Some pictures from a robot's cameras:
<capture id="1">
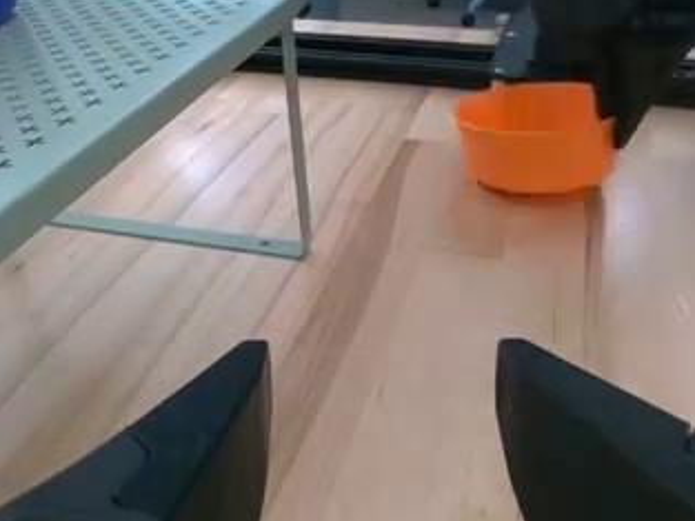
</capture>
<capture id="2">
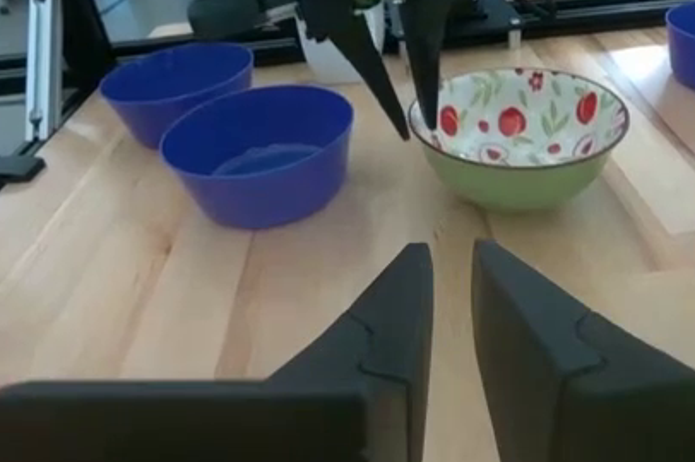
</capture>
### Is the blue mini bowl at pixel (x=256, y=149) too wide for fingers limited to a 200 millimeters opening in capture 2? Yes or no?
No

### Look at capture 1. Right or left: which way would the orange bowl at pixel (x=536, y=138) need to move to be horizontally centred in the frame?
Left

